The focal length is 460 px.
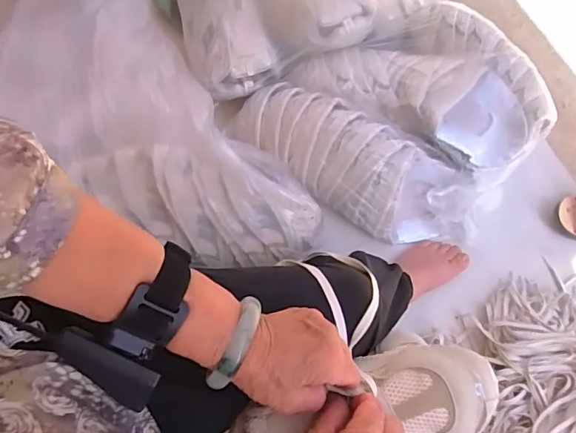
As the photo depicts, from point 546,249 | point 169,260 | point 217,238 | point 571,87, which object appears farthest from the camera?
point 571,87

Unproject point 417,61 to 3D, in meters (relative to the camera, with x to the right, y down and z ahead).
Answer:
(0.231, -0.275, 0.822)

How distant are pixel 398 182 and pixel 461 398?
0.43 m

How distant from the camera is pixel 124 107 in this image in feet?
2.33

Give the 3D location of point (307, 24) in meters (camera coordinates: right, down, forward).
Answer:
(0.033, -0.320, 0.770)

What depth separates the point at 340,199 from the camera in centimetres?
79.4

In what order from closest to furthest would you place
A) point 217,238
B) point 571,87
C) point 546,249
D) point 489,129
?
1. point 217,238
2. point 489,129
3. point 546,249
4. point 571,87

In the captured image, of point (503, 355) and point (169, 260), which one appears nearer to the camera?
point (169, 260)

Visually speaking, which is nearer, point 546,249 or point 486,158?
point 486,158

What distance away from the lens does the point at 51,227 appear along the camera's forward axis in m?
0.25

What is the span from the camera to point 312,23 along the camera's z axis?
0.77m

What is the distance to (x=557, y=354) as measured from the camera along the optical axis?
0.73 m

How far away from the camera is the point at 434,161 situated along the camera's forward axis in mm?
778

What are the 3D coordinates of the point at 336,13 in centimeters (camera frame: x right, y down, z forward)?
(8.0, -33.4, 76.3)

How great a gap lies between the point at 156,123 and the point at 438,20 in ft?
1.84

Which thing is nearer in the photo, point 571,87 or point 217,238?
point 217,238

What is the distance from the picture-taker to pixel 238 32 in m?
0.78

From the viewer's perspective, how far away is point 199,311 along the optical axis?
29.7 cm

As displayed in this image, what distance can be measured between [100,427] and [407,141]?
24.18 inches

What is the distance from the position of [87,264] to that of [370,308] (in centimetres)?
24.6

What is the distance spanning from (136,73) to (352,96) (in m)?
0.35

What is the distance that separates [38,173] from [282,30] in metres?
0.61

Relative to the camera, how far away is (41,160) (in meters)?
0.25
